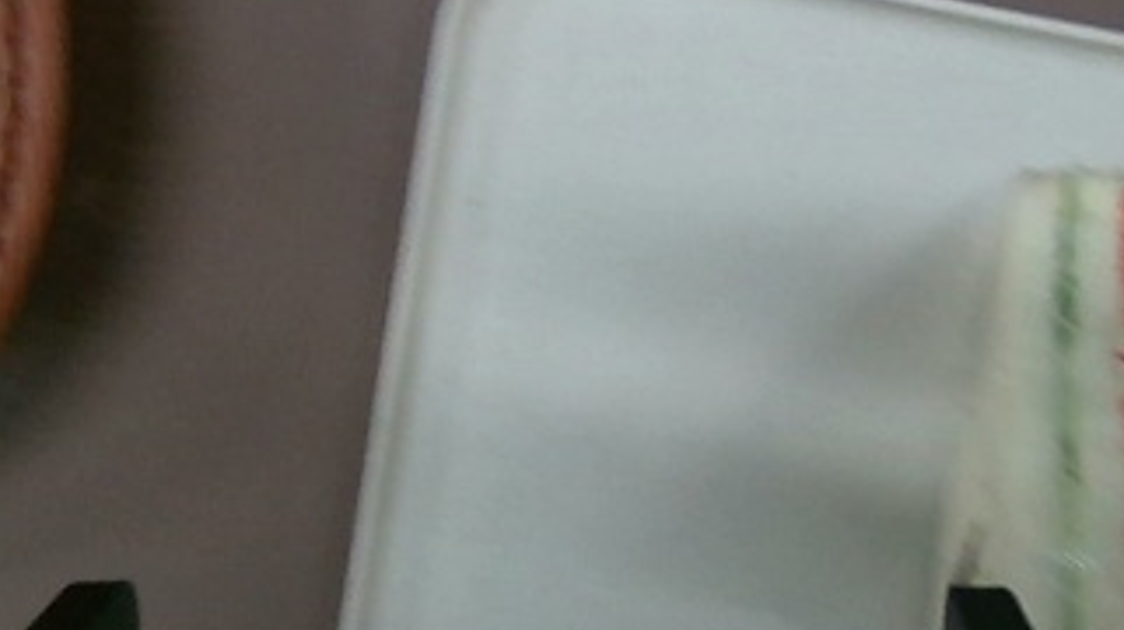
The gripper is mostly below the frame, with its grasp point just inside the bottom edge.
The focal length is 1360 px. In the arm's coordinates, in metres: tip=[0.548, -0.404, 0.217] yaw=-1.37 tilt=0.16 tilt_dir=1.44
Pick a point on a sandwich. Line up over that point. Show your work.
Sandwich: pixel (1118, 435)
Where the gripper would land: (726, 272)
Offset right in the picture ≈ 0.093 m
Offset up in the picture ≈ -0.023 m
Picture right, in the arm's axes = (cos(yaw), sin(yaw)) = (cos(-1.37), sin(-1.37)) = (0.199, -0.980)
Picture up, in the arm's axes = (-sin(yaw), cos(yaw)) = (0.980, 0.199)
Move = offset right × picture right + offset up × picture up = 0.093 × (0.199, -0.980) + (-0.023) × (0.980, 0.199) = (-0.004, -0.096) m
New position = tip + move = (0.548, -0.404) + (-0.004, -0.096) = (0.544, -0.500) m
Distance to move = √((-0.004)² + (-0.096)²) = 0.096 m
Lined up to begin with (within 0.02 m)? 0.096 ≥ 0.02, so no
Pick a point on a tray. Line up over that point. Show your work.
Tray: pixel (716, 330)
Where the gripper would land: (726, 272)
Offset right in the picture ≈ -0.003 m
Offset up in the picture ≈ -0.016 m
Picture right, in the arm's axes = (cos(yaw), sin(yaw)) = (cos(-1.37), sin(-1.37)) = (0.199, -0.980)
Picture up, in the arm's axes = (-sin(yaw), cos(yaw)) = (0.980, 0.199)
Move = offset right × picture right + offset up × picture up = -0.003 × (0.199, -0.980) + (-0.016) × (0.980, 0.199) = (-0.016, 0.000) m
New position = tip + move = (0.548, -0.404) + (-0.016, 0.000) = (0.532, -0.404) m
Distance to move = √((-0.016)² + 0.000²) = 0.016 m
Lined up to begin with (within 0.02 m)? 0.016 < 0.02, so yes
